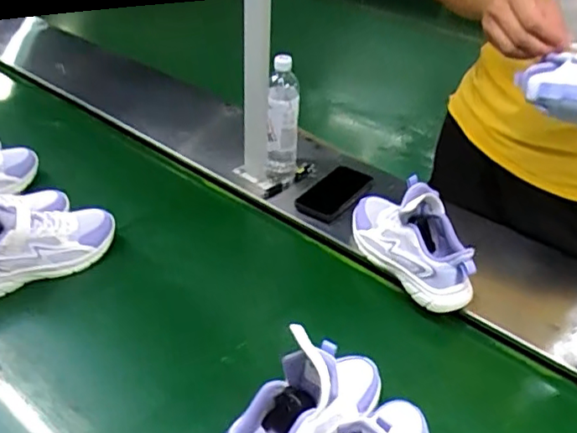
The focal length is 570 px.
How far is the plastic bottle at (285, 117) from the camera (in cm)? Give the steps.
Edges: (284, 53), (282, 179)
Actual span across the view ≈ 22.5 cm
Apparent span = √((284 - 282)² + (179 - 53)²) = 126 px
Distance from the camera = focal length × actual span / apparent span = 570 × 22.5 / 126 = 101.8 cm
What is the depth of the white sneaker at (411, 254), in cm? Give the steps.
Edges: (374, 195), (449, 312)
Actual span across the view ≈ 21.2 cm
Apparent span = √((449 - 374)² + (312 - 195)²) = 139 px
Distance from the camera = focal length × actual span / apparent span = 570 × 21.2 / 139 = 86.9 cm
